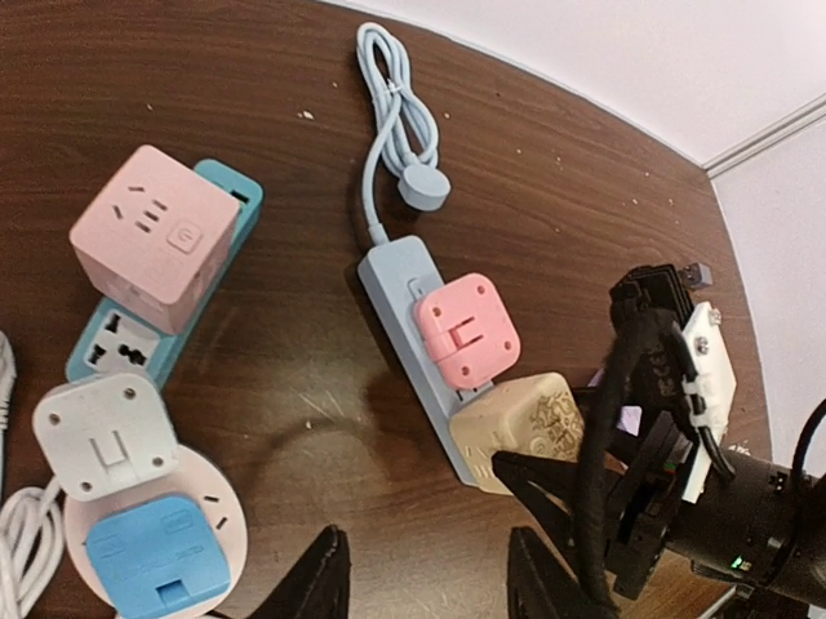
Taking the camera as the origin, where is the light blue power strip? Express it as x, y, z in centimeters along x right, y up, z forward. [-1.9, 2.9, 27.7]
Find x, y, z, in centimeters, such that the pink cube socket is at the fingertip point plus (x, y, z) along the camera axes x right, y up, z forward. [-11.3, 8.8, 6.3]
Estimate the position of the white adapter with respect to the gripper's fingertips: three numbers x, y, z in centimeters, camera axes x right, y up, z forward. [-14.5, -0.1, 6.1]
